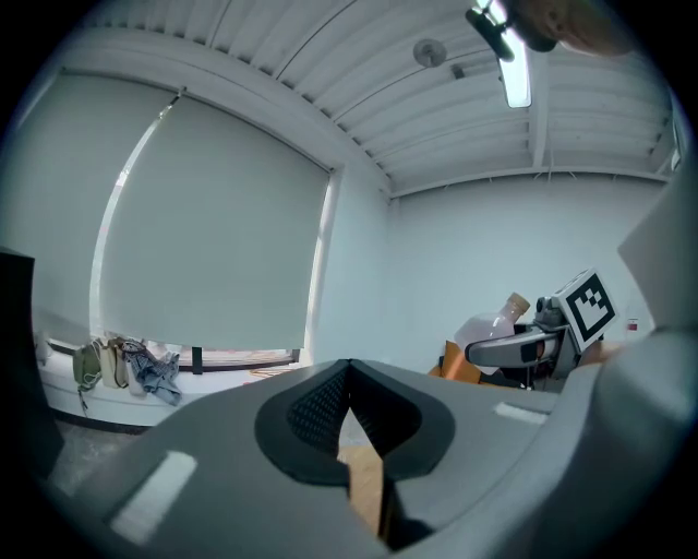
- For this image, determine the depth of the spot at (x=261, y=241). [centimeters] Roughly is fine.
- It's roughly 123 cm from the lens.
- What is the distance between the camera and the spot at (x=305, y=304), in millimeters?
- 1527 mm, roughly.
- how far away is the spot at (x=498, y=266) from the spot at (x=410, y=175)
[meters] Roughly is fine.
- My estimate is 1.67 m.
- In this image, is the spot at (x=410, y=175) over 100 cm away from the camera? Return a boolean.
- true
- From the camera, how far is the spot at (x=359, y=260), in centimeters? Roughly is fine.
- Roughly 183 cm.
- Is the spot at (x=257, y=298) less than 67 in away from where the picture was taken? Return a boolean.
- true
